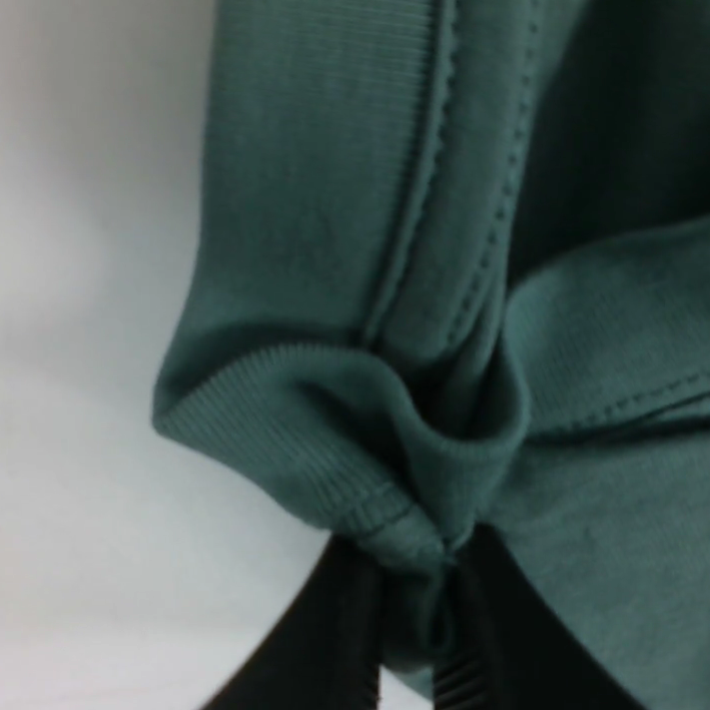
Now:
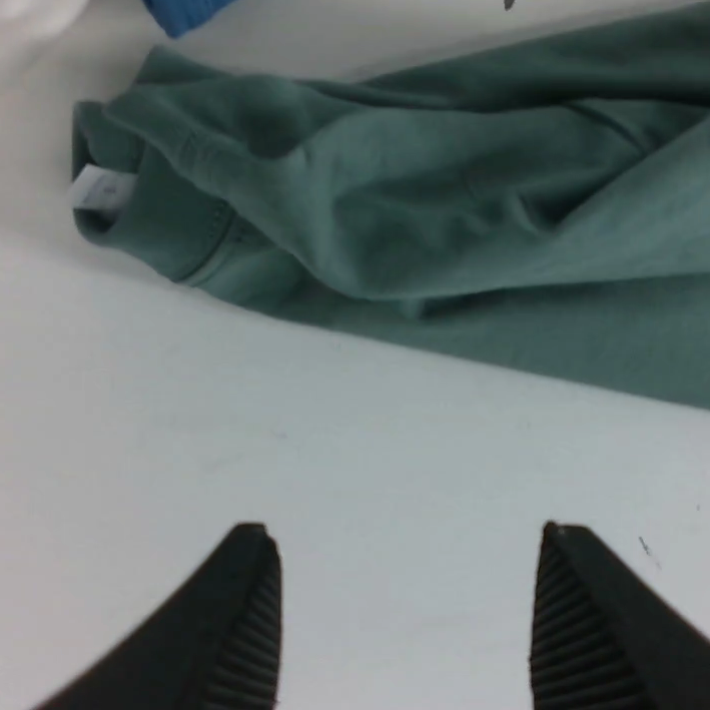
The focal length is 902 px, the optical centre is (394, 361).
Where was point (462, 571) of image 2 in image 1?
out of view
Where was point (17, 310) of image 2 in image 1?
out of view
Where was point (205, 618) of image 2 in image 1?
on the gripper
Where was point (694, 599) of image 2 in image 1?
out of view
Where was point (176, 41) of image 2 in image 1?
out of view
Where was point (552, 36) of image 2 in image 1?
out of view
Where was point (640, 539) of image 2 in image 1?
out of view
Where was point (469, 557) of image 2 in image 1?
out of view
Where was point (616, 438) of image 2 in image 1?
out of view
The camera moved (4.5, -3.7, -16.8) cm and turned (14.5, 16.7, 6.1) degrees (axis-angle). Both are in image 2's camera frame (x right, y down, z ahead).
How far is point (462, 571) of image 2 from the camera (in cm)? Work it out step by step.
In image 1: out of view, so can't triangulate
Depth: about 28.8 cm
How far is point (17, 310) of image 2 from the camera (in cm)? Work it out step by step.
In image 1: out of view, so can't triangulate
Depth: about 25.0 cm
